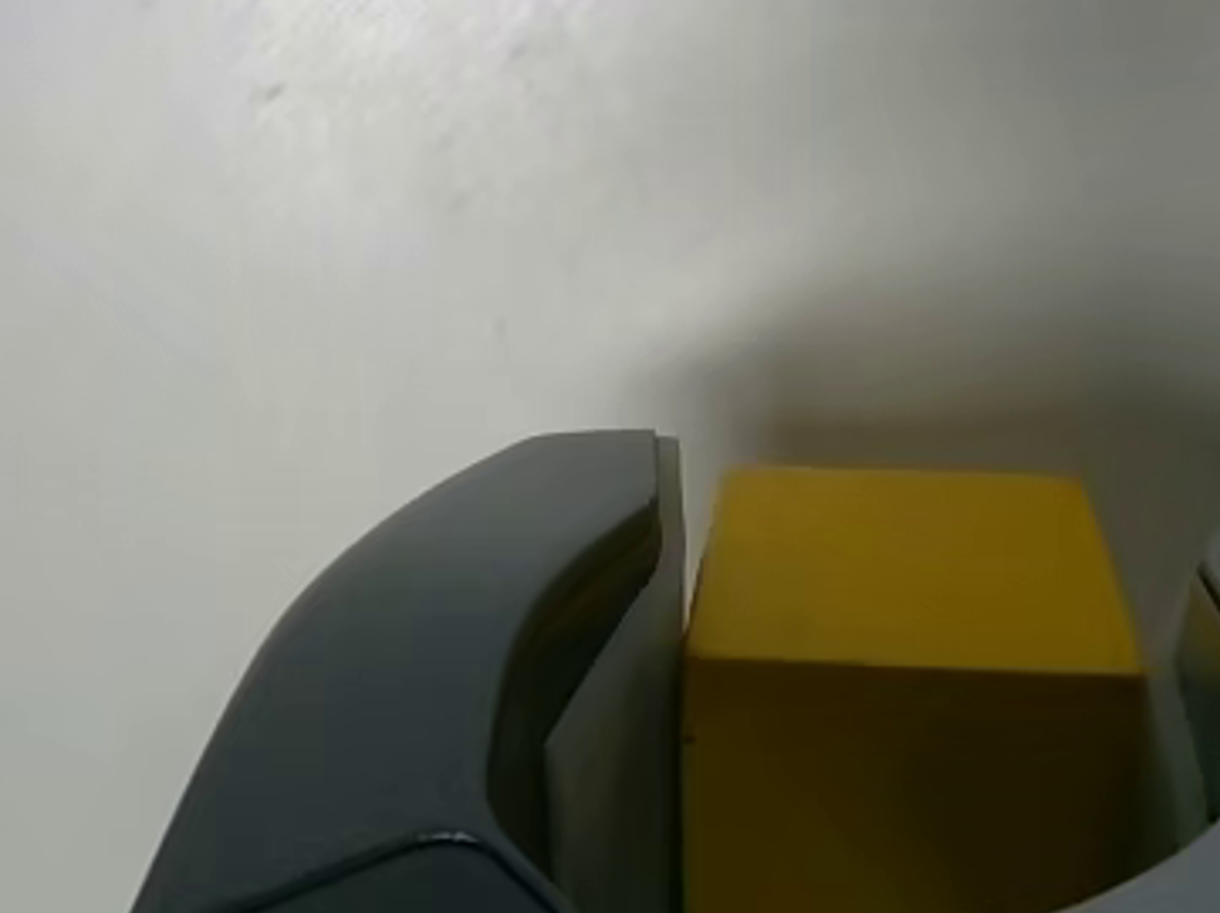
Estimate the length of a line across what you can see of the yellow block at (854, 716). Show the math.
Real size ≈ 3.7 cm
Endpoints: (687, 716), (1143, 716)
Size in pixels = 1143 - 687 = 456 px
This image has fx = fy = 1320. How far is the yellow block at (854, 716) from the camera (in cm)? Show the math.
Depth = focal length · real size / size in pixels = 1320 · 3.7 / 456 = 10.7 cm
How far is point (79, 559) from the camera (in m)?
0.20
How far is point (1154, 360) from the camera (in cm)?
16.9
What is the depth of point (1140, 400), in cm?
17.1
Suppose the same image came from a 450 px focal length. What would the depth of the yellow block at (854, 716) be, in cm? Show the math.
Depth = focal length · real size / size in pixels = 450 · 3.7 / 456 = 3.7 cm
